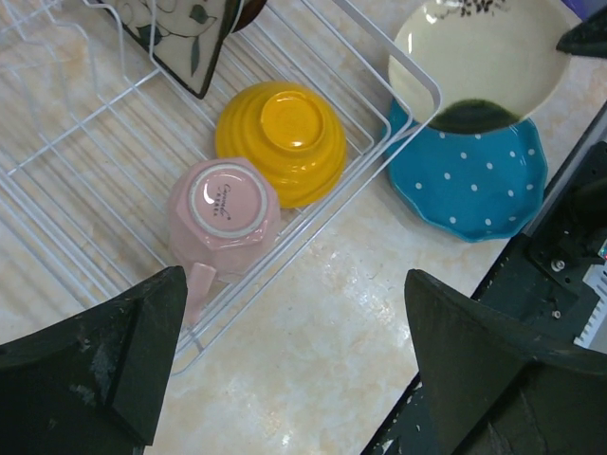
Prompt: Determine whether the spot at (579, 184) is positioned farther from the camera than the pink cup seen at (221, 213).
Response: Yes.

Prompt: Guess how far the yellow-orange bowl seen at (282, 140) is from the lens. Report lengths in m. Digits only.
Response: 0.340

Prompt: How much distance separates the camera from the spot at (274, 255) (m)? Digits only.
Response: 0.385

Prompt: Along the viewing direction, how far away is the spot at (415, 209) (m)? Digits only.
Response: 0.411

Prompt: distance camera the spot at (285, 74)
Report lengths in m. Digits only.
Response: 0.438

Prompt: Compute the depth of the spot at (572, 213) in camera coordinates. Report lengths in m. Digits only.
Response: 0.466

